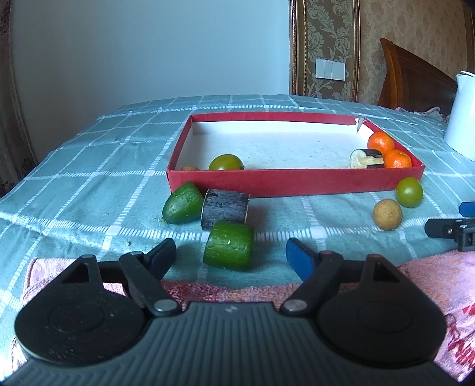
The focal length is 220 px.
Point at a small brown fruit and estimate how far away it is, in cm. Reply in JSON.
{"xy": [386, 212], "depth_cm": 15.9}
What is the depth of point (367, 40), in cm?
81.1
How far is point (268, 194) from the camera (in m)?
0.211
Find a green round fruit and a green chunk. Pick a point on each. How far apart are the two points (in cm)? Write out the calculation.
Green round fruit: pixel (409, 193), depth ~ 17.9 cm
Green chunk: pixel (182, 208), depth ~ 17.8 cm
Difference across the image ~ 23.1 cm
Depth difference = 17.9 - 17.8 = 0.1 cm
Straight-line distance = sqrt(difference across the image**2 + depth difference**2) = sqrt(23.1**2 + 0.1**2) = 23.1 cm
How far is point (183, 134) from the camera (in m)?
0.282
